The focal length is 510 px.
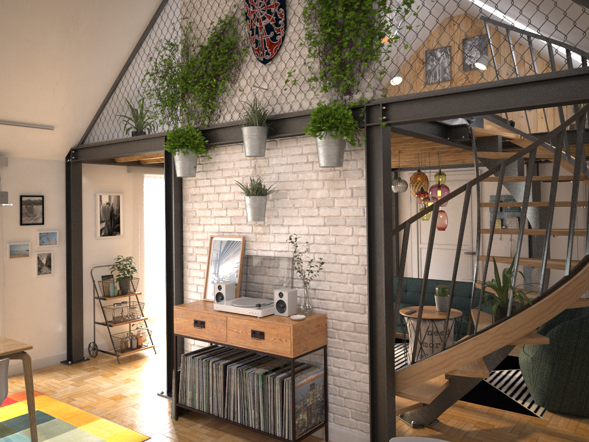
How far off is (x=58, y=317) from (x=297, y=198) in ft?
11.9

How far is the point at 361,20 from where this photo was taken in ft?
11.8

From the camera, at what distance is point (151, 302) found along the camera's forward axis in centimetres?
705

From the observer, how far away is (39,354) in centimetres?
590

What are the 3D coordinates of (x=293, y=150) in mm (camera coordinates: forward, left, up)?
(4133, 4, 568)

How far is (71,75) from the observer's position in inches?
203

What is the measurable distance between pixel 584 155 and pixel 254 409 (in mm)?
3541

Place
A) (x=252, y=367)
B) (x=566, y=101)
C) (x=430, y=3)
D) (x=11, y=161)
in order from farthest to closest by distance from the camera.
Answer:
(x=430, y=3), (x=11, y=161), (x=252, y=367), (x=566, y=101)

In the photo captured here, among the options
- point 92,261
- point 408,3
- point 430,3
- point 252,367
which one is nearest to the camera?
point 408,3

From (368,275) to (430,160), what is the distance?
3814mm

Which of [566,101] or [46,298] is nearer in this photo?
[566,101]

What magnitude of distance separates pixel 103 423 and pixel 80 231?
2538mm

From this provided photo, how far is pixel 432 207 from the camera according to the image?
11.9 ft

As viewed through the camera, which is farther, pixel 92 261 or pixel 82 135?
pixel 92 261

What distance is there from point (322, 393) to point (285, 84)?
2.44 meters

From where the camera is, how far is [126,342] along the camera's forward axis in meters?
6.24

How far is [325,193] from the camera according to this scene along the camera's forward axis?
3960 mm

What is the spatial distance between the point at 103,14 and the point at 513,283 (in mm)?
4262

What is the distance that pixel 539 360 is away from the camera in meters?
4.41

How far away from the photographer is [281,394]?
372cm

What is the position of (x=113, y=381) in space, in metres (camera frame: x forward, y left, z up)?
(5.40, 1.87, -1.66)

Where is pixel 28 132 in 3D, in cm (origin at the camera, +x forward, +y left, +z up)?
(545, 284, 95)

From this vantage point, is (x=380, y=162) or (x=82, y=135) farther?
(x=82, y=135)
